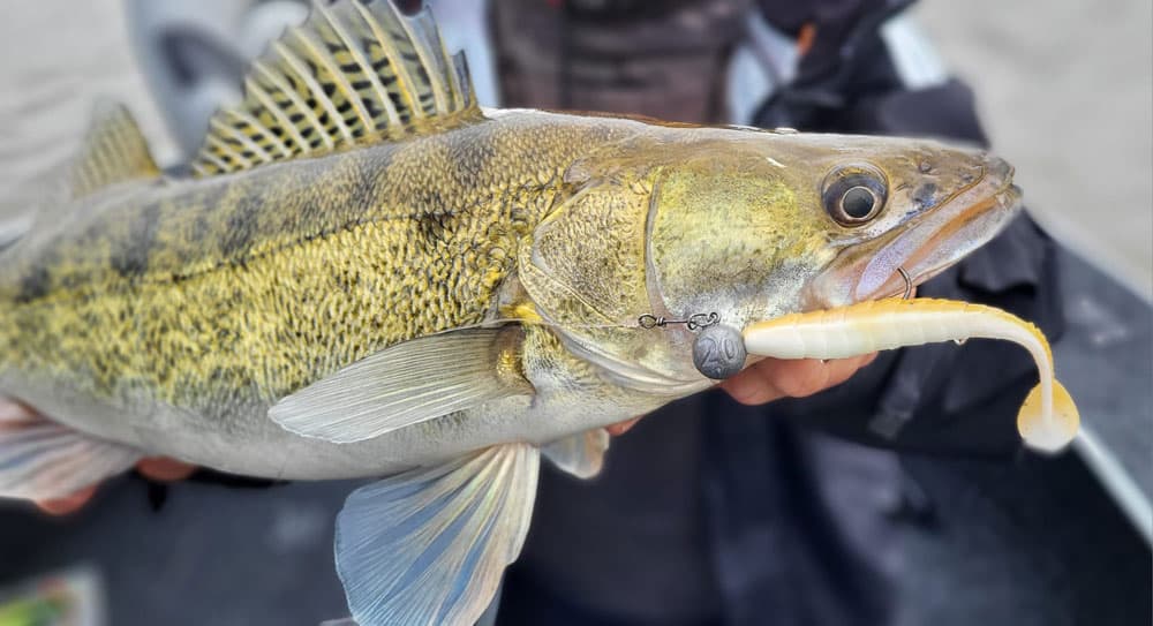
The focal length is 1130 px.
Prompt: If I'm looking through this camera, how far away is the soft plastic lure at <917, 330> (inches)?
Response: 12.6 inches

